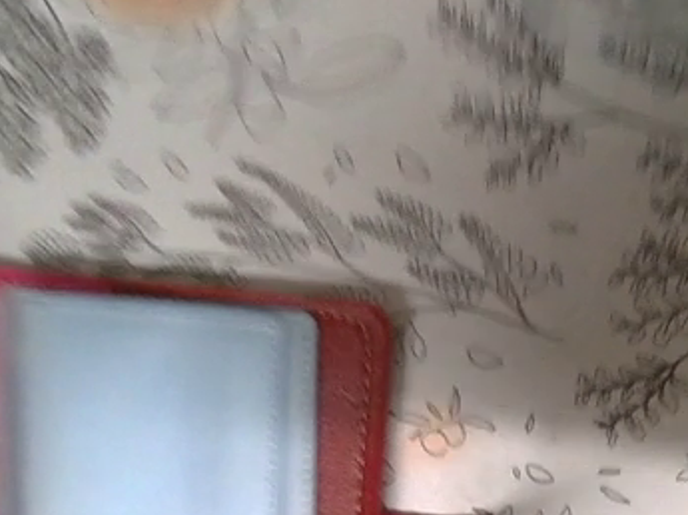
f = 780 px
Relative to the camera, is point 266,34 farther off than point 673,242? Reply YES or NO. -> YES
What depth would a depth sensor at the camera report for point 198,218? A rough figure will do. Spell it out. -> sixteen centimetres
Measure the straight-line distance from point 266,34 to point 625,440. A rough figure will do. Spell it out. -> ten centimetres
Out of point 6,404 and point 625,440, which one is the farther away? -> point 6,404
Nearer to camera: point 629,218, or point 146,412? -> point 629,218
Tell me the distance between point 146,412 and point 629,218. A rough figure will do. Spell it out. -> ten centimetres
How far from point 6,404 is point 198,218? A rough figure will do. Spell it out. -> six centimetres
